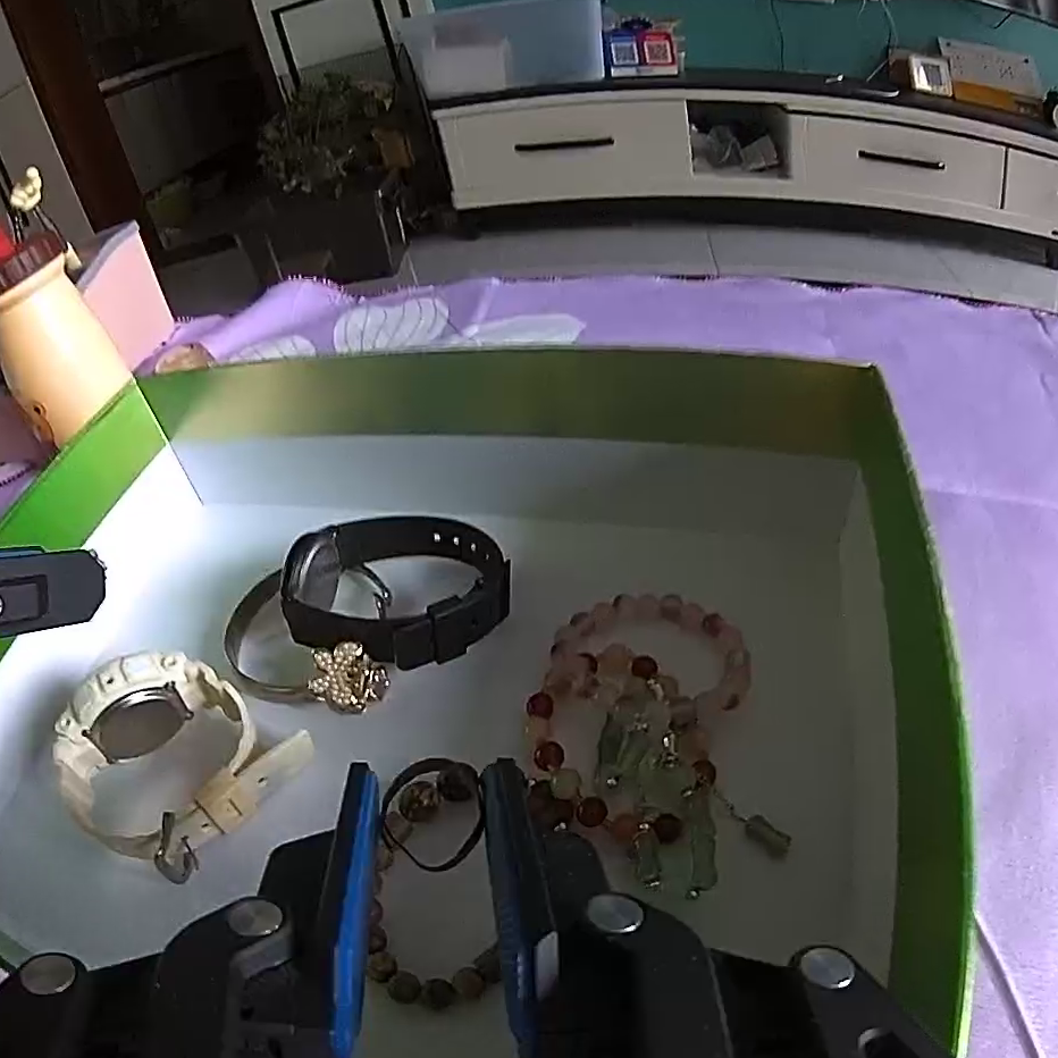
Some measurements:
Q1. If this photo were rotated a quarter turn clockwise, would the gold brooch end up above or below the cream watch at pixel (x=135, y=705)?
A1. below

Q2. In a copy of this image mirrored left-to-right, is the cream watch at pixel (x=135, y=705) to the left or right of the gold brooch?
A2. right

